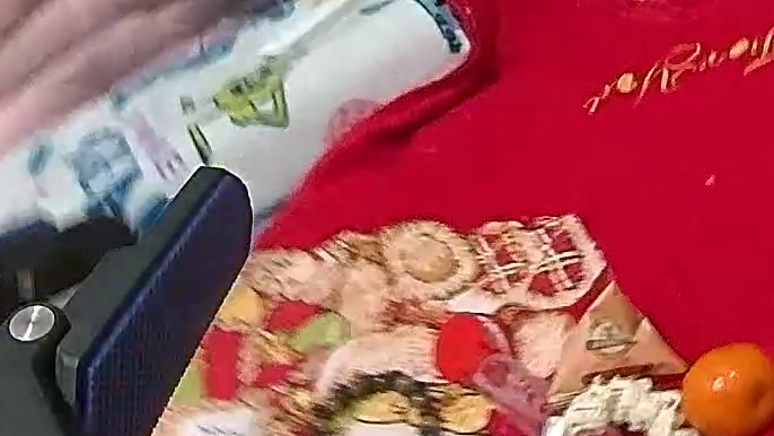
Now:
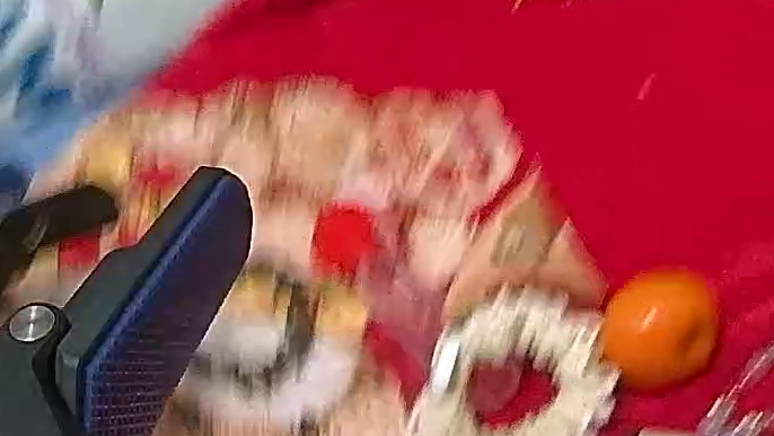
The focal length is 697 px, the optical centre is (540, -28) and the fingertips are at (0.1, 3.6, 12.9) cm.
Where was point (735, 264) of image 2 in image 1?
out of view
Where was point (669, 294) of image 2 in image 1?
[736, 358]
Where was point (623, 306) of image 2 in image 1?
[698, 372]
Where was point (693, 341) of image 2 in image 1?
[760, 398]
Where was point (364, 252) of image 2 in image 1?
[480, 355]
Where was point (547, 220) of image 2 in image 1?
[632, 310]
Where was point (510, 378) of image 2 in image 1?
out of view
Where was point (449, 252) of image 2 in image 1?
[552, 345]
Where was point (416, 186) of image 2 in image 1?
[519, 292]
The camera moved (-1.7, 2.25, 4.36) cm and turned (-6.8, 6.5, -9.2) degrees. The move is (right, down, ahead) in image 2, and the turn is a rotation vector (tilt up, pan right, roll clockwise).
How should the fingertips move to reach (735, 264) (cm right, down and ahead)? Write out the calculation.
Same point in image 1: out of view, so can't triangulate
Depth: about 23.9 cm
Right of the camera: about 7.3 cm
Down from the camera: about 11.0 cm
From the fingertips = (right, down, depth) - fingertips = (7.3, 11.0, 23.9) - (0.1, 3.6, 12.9) = (7.2, 7.4, 11.0) cm
Between the fingers? no
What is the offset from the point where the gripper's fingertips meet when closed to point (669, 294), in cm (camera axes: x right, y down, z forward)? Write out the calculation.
Same point in image 1: (736, 358)
Lens distortion: too large to triangulate
Depth: about 20.1 cm
Right of the camera: about 4.1 cm
Down from the camera: about 10.2 cm
From the fingertips = (right, down, depth) - fingertips = (4.1, 10.2, 20.1) - (0.1, 3.6, 12.9) = (4.0, 6.6, 7.2) cm
Between the fingers? no
